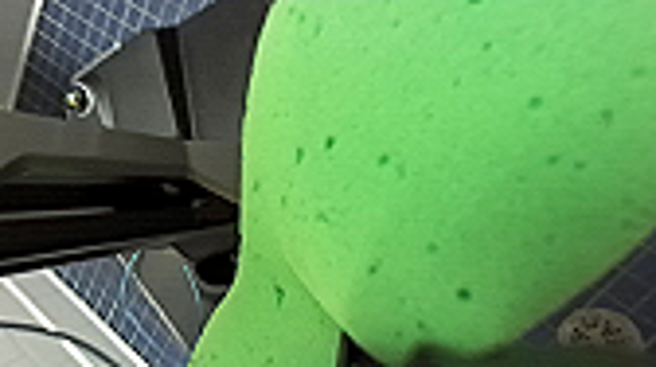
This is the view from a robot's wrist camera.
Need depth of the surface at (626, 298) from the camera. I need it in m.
The surface at (626, 298) sits about 0.552 m away.
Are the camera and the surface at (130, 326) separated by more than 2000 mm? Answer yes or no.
no
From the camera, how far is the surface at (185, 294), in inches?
Close to 19.5 in.
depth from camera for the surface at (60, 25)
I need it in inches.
Approximately 37.8 in.
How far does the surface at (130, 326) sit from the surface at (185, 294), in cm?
64.4 cm
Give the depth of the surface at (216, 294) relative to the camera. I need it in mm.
The camera is 464 mm from the surface at (216, 294).
